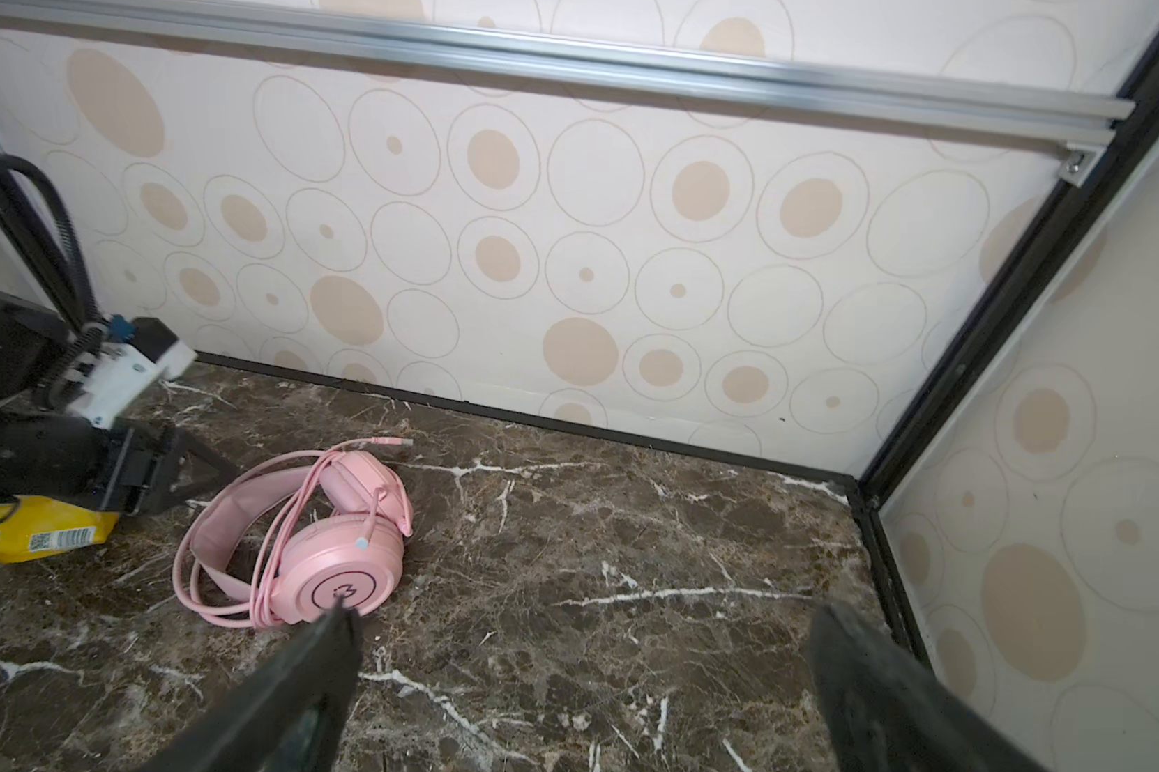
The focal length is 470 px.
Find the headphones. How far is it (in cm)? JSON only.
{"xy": [338, 560], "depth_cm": 39.9}
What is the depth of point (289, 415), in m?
0.633
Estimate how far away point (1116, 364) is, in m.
0.375
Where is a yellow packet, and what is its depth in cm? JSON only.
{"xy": [50, 528], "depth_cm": 43.7}
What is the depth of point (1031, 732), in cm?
39.5
